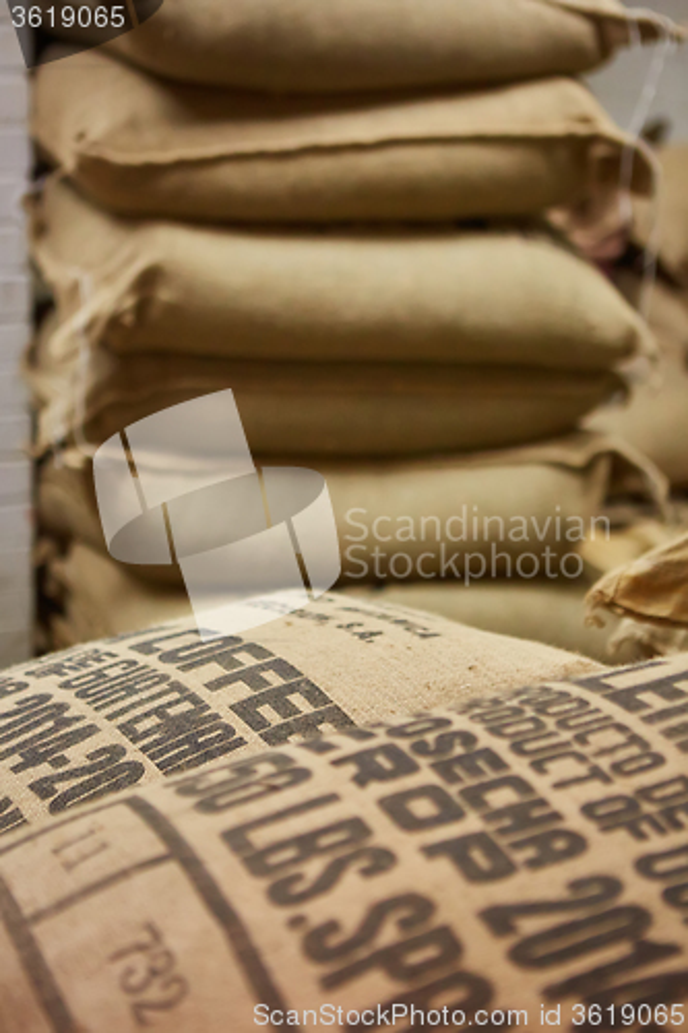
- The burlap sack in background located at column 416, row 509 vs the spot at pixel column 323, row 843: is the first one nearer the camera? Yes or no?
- No.
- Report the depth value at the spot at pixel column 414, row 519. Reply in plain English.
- The depth is 166.2 centimetres.
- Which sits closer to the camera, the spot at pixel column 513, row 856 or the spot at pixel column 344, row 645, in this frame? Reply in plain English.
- The spot at pixel column 513, row 856 is closest.
